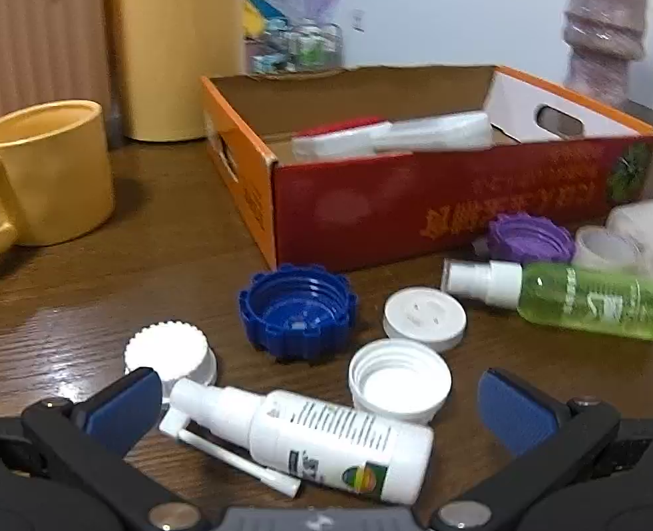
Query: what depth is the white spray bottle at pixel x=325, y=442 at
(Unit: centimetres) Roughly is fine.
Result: Somewhere near 16 cm.
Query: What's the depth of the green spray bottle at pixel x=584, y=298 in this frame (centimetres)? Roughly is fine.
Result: I'd estimate 23 cm.
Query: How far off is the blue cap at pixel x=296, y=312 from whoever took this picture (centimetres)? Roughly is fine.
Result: 24 cm, roughly.
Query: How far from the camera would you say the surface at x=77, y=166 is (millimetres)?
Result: That's 293 mm.
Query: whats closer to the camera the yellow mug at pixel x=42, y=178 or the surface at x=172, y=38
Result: the yellow mug at pixel x=42, y=178
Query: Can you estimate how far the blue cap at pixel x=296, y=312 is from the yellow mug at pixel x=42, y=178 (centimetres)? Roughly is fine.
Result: approx 19 cm
